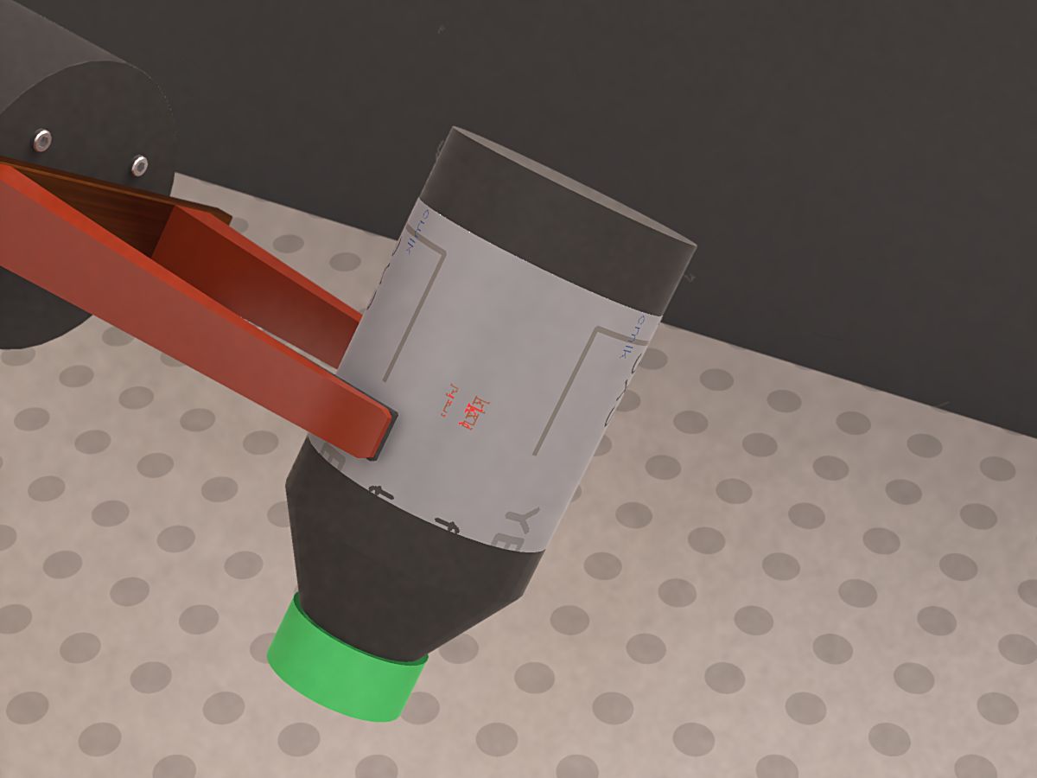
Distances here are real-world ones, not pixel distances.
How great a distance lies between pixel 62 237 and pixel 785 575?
0.30 meters

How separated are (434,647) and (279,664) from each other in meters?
0.03

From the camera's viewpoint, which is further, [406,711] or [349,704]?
[406,711]

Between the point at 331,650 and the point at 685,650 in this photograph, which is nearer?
the point at 331,650

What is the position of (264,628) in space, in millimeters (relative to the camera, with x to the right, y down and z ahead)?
(-78, 74, 542)

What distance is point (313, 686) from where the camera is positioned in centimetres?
34.3

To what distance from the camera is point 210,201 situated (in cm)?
71.2

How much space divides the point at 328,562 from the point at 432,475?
0.093ft

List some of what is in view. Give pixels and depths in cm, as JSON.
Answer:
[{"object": "bottle", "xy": [480, 424], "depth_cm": 32.2}]

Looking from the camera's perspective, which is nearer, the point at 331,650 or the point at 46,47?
the point at 331,650

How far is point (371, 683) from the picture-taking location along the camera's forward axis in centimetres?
34.3

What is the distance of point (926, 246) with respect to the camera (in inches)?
23.13

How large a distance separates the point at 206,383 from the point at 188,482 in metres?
0.05

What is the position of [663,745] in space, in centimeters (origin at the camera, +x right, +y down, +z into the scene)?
(4.2, 10.4, 51.1)

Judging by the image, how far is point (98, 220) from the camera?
393mm

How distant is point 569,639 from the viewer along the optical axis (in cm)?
54.1

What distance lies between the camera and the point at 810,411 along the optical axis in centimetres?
62.3

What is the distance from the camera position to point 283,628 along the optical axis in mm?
350
